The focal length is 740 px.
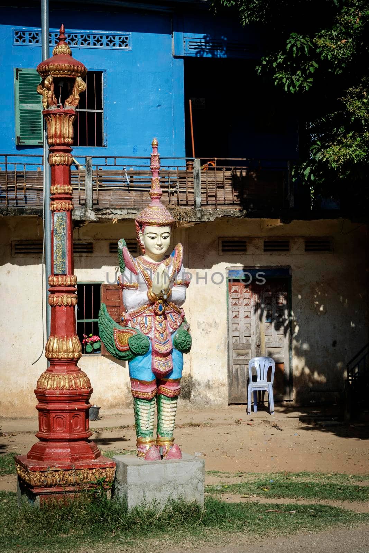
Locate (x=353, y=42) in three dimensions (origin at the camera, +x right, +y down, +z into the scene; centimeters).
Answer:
(257, -355, 1125)

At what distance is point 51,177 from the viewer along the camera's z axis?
7.26 metres

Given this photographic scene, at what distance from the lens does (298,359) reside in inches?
610

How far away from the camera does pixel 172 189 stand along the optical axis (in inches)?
551

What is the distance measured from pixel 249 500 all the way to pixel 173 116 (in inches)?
362

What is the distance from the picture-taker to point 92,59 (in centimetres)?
1472

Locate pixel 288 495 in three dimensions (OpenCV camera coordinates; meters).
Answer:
(1.13, 2.37, 8.02)

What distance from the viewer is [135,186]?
47.1 feet

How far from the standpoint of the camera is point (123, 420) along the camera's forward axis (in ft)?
45.4

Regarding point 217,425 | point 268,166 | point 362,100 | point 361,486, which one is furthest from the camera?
point 268,166

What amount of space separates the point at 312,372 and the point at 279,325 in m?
1.22

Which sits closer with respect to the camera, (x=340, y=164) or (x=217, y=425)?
(x=340, y=164)

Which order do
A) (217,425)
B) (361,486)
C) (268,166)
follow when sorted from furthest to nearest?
(268,166) > (217,425) > (361,486)

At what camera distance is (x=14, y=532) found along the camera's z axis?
6.33m

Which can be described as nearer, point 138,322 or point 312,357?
point 138,322

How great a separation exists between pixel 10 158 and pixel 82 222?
1.93 m

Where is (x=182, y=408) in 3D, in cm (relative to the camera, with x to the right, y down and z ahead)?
(-5, 262, 1475)

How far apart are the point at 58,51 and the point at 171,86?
7.84 meters

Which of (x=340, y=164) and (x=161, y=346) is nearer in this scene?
(x=161, y=346)

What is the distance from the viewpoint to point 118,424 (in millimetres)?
13367

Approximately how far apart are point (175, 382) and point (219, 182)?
8033mm

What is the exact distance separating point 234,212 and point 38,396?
788cm

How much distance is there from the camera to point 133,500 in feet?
21.6
